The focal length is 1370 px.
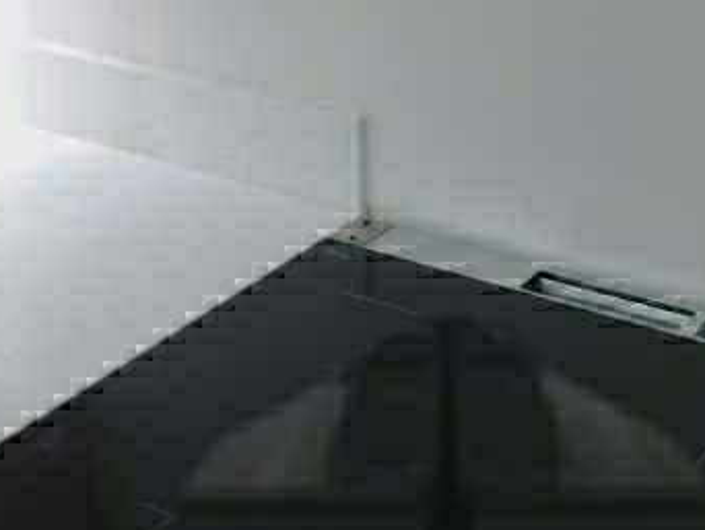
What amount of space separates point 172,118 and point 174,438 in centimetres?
45.7

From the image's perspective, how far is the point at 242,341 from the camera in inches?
39.88

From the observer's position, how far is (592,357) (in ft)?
3.163

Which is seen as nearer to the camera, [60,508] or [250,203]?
[60,508]

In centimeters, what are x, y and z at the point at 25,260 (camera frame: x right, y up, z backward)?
(-26.8, 0.3, -116.2)

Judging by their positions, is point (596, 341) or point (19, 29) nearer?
point (596, 341)

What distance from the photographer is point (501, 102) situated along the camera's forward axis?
106.0 cm

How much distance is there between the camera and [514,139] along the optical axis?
106.8cm

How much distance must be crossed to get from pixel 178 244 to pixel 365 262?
0.555ft

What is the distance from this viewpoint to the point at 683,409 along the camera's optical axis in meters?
0.902

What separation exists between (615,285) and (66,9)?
58.7 cm

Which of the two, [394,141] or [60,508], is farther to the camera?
[394,141]

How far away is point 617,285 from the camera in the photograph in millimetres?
1055

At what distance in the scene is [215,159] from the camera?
1.273 meters

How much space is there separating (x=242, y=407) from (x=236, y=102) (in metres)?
0.382

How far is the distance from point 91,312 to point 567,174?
14.93 inches

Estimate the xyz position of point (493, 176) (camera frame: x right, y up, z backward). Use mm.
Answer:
(112, 71, -1094)

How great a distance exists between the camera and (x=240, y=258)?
45.06 inches

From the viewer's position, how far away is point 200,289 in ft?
3.604

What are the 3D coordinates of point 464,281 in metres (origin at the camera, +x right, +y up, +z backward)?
(0.088, -0.013, -1.076)

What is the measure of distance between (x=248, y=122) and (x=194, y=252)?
14.0cm
